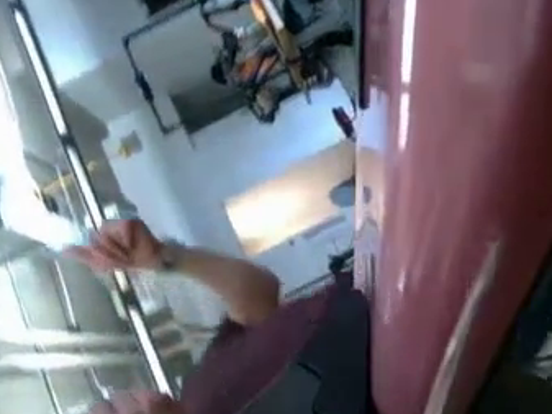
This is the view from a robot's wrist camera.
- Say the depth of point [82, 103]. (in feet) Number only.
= 12.7
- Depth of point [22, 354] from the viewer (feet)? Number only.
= 11.2
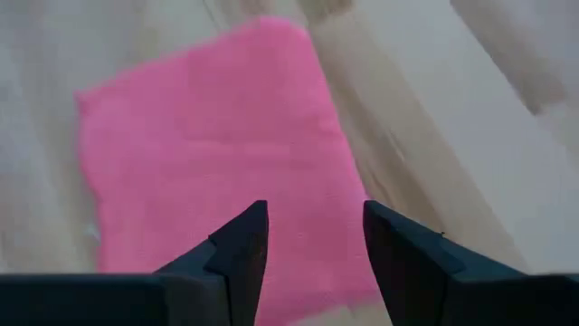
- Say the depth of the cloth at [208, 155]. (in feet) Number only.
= 0.5
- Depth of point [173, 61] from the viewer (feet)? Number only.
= 0.6
